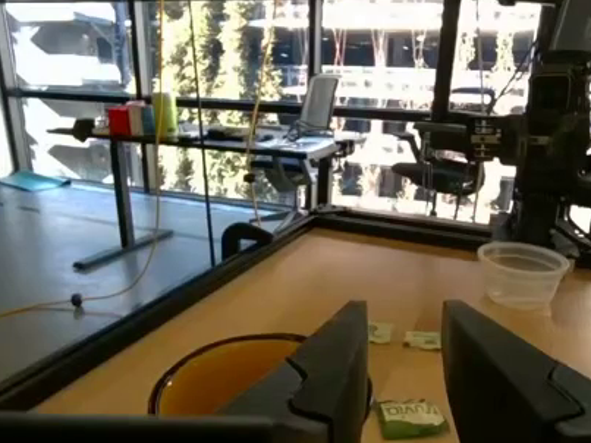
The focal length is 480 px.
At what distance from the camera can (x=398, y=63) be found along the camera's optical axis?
10.094 feet

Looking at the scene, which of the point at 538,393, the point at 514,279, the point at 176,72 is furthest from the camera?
the point at 176,72

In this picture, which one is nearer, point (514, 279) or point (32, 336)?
point (514, 279)

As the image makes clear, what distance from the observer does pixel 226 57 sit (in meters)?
3.614

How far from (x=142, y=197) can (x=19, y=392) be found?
4026mm

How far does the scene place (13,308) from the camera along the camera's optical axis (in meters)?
2.456

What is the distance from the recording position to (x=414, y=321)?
1.664ft

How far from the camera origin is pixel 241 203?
3.652 m

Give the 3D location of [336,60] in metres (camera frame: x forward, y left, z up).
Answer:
(3.256, -0.287, 1.094)

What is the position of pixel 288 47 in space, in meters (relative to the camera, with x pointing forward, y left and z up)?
(3.388, 0.043, 1.218)

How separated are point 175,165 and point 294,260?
11.400 ft

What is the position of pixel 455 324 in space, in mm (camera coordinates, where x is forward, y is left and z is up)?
(87, -30, -20)

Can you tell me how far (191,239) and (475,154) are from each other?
10.026 feet

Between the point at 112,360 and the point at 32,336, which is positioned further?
the point at 32,336

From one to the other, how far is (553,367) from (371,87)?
3.288m

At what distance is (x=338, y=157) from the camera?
2.523 metres

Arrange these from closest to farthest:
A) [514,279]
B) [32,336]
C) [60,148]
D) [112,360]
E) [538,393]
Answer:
[538,393] → [112,360] → [514,279] → [32,336] → [60,148]

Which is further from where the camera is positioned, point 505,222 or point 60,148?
point 60,148

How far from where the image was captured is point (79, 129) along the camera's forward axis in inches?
105.19

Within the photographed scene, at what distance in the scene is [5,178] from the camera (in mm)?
4870

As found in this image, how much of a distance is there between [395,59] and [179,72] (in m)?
1.699

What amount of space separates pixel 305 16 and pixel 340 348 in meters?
3.504

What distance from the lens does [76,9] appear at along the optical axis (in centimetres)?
414.0
